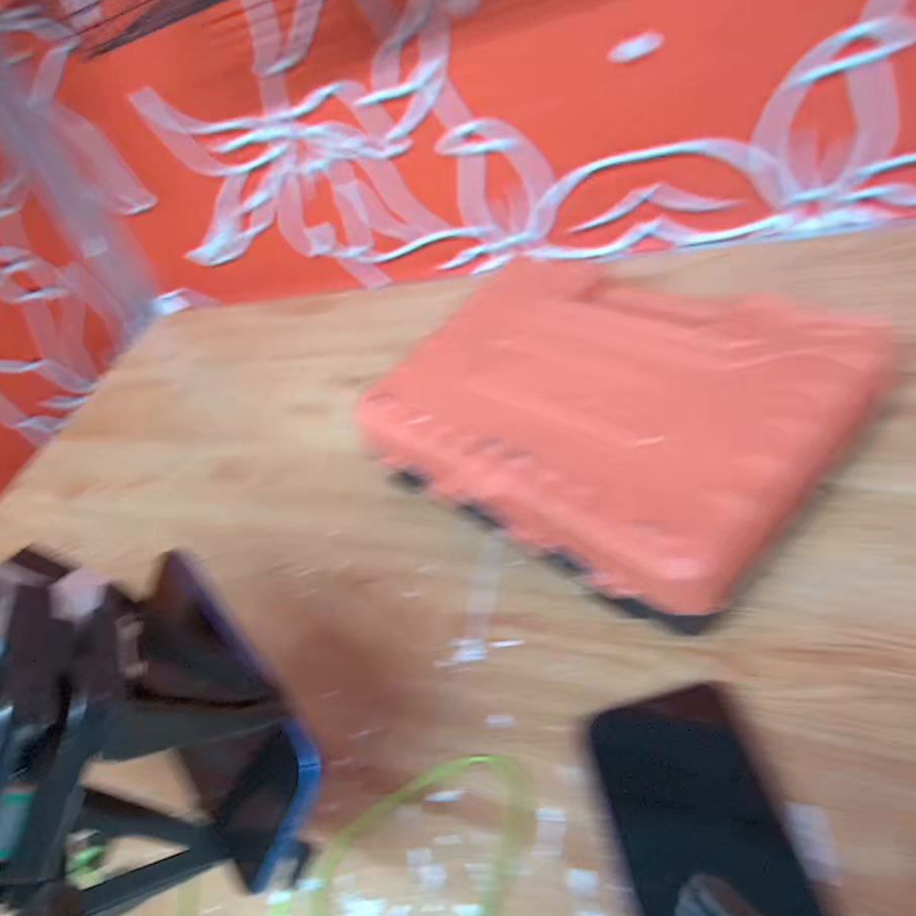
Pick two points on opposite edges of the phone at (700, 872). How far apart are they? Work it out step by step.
Physical size ≈ 6.4 cm
Endpoints: (635, 892), (791, 845)
Size in pixels = √((791 − 635)² + (892 − 845)²) = 163 px
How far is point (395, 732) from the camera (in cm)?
36.9
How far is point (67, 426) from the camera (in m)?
0.758
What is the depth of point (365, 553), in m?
0.465
